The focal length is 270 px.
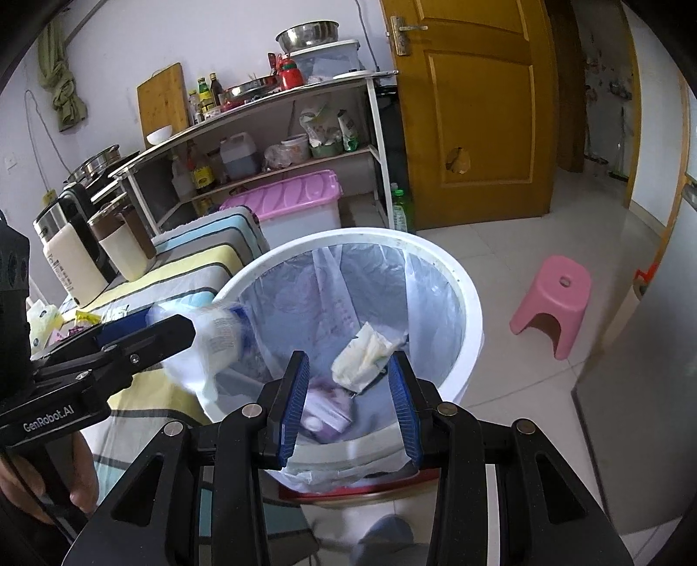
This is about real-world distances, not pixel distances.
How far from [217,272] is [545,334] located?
897mm

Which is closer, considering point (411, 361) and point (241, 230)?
point (411, 361)

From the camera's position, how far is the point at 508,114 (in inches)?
31.89

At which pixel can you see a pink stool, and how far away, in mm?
(553,301), 561 mm

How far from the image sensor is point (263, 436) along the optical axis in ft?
0.228

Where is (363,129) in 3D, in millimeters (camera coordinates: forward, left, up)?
(1117, -86, 788)

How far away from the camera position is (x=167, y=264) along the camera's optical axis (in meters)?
0.357

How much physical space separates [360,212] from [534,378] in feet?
3.827

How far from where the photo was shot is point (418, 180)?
104.6 centimetres

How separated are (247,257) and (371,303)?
212mm

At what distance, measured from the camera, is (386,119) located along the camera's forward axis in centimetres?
96.7

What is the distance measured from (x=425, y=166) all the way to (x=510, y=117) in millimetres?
487

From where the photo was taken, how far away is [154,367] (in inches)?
8.00

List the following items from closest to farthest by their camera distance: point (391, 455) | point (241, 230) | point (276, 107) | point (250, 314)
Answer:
point (391, 455) → point (250, 314) → point (241, 230) → point (276, 107)

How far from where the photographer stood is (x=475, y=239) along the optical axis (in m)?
1.095

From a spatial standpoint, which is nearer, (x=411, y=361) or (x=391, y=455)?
(x=391, y=455)

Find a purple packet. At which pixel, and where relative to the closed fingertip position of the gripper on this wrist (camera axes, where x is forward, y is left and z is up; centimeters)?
(327, 409), offset (11.6, 2.0, -7.8)

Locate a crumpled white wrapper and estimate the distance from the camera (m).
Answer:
[366, 355], 0.285 m

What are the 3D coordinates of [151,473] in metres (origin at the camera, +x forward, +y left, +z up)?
(0.047, 0.055, -0.051)

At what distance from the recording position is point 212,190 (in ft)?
3.698
